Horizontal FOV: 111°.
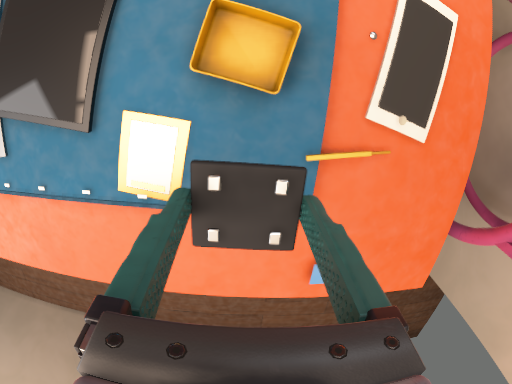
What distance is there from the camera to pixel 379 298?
0.268 ft

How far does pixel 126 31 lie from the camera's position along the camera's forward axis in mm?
361

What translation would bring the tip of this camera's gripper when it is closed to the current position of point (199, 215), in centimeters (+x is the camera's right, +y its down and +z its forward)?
(-2.9, 0.8, -0.5)

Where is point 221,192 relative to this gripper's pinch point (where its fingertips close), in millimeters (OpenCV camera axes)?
(-15, -7, -10)

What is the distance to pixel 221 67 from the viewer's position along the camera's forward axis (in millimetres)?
400

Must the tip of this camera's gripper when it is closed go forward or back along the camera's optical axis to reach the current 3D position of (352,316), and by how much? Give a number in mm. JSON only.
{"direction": "back", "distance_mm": 88}

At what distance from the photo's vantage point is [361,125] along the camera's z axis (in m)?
0.472

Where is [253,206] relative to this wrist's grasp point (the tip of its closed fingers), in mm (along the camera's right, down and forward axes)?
(5, 2, -5)

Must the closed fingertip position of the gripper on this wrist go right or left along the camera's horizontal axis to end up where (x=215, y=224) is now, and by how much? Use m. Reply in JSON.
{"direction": "left", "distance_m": 0.020}

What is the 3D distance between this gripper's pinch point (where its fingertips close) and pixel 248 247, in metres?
0.031

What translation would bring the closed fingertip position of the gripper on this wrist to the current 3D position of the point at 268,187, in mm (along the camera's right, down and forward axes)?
(14, -10, -10)

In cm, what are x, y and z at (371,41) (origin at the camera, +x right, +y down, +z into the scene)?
(21.6, -28.2, 40.7)

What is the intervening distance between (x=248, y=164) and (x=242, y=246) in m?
0.057

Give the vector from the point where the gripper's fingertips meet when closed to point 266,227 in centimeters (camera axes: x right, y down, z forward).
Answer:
(1.3, 1.6, 0.1)

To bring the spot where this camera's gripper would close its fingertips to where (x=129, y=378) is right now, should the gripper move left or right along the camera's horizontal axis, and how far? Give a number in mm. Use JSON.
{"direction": "left", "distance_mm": 20}

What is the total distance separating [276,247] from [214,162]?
0.071 m

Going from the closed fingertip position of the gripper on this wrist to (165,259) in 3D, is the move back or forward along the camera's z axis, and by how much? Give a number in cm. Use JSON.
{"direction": "back", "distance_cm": 6.6}

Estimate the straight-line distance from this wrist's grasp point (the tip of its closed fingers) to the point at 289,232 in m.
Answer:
0.034

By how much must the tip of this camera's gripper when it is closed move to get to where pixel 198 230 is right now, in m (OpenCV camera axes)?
(-0.031, 0.018, 0.000)

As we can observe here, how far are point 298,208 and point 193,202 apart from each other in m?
0.066
